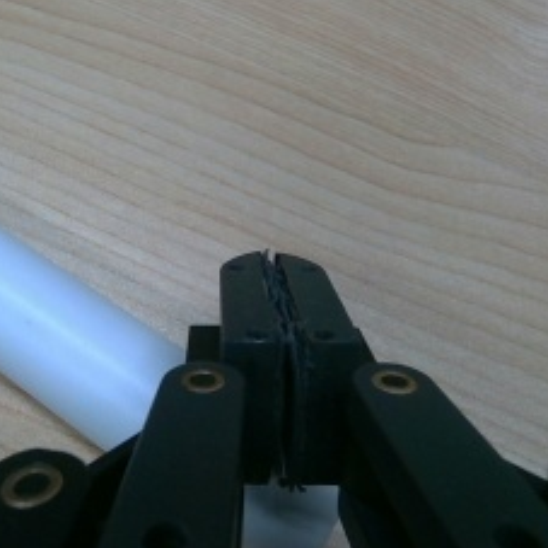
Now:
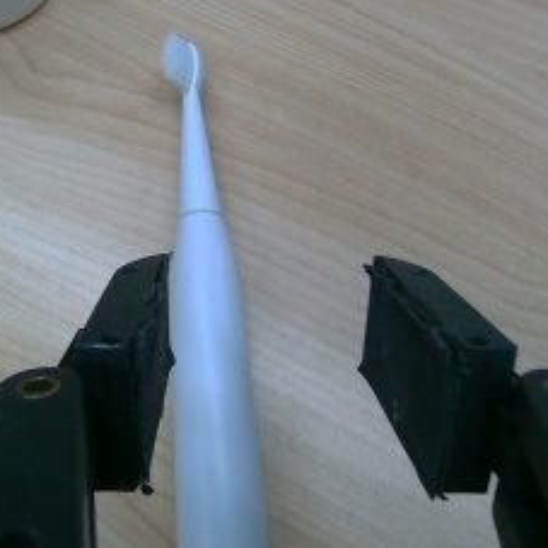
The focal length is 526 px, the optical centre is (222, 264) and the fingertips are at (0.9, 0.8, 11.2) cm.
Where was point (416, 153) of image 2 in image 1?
[285, 7]
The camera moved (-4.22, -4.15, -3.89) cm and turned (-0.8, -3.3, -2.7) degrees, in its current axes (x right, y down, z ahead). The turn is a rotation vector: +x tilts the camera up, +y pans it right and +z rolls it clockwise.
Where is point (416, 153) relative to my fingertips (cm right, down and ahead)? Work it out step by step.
Same point in image 1: (285, 7)
Lens distortion: small
Corrected for the turn = (285, 7) rotated by (0.8, 3.3, 2.7) degrees = (329, -1)
Shift in y = -1 - 153 = -154 px
Pixels from centre = -1 - 264 = -265 px
Depth = (focal length * move down - pixels from centre * move ahead) / shift = (526 * (-4.15) - (-265) * (-3.89)) / (-154) = (-2182.9 - 1030.85) / (-154) = -3213.75 / (-154) = 20.9 cm
Right of the camera = (x - centre x) * depth / focal length = (416 - 222) * 20.9 / 526 = 7.7 cm
Down from the camera = (y - centre y) * depth / focal length = (153 - 264) * 20.9 / 526 = -4.4 cm
From the fingertips = (right, down, depth) - fingertips = (7.7, -4.4, 20.9) - (0.9, 0.8, 11.2) = (6.8, -5.2, 9.7) cm
Would the fingertips close on that exact spot? no
